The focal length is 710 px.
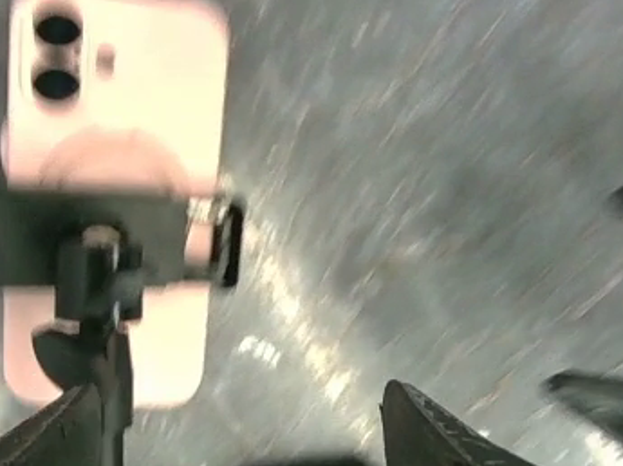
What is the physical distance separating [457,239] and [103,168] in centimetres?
15.9

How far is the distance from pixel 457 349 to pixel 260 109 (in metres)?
0.142

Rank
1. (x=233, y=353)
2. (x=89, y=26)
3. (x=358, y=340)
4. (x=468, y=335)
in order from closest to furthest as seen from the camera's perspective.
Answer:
(x=89, y=26)
(x=233, y=353)
(x=358, y=340)
(x=468, y=335)

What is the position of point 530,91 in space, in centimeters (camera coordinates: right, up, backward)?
(9.6, 6.2, -32.9)

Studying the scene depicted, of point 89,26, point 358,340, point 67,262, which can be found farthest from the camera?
point 358,340

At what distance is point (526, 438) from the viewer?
1.151 feet

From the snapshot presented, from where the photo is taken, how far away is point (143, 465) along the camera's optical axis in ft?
0.922

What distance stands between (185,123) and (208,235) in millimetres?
41

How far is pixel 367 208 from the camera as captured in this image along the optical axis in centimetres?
30.6

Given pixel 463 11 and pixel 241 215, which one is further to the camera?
pixel 463 11

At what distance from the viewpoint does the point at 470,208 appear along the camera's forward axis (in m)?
0.324

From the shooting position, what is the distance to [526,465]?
0.097m

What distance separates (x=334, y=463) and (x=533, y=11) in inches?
8.50

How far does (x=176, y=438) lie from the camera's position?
0.285 metres

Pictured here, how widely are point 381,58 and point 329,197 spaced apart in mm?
60

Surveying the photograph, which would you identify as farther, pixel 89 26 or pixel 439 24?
pixel 439 24

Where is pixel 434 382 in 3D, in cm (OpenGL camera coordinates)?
(5.6, -6.9, -32.8)

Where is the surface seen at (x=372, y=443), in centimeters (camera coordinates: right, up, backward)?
(2.8, -9.6, -31.9)

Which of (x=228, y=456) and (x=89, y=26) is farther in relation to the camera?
(x=228, y=456)

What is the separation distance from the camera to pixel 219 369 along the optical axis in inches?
11.38

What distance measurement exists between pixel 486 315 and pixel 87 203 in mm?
192

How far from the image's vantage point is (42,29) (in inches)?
9.31

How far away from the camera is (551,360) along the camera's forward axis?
0.351 metres
